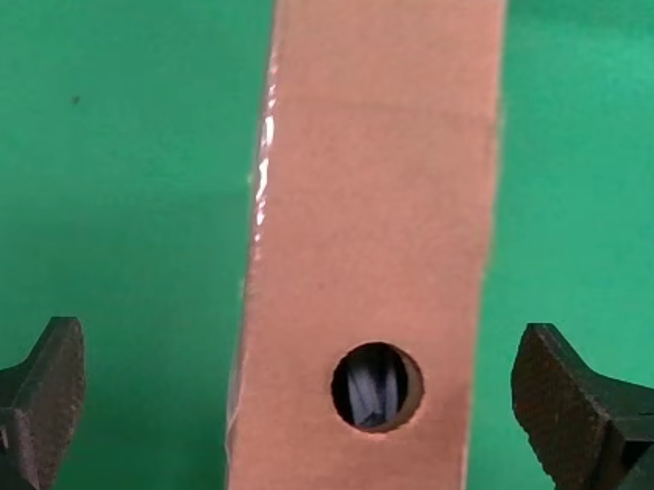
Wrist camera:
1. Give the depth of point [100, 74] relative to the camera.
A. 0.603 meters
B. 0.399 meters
B
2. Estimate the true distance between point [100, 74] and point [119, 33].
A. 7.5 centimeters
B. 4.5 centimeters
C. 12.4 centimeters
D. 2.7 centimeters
D
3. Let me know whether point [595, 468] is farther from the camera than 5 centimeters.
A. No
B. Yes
B
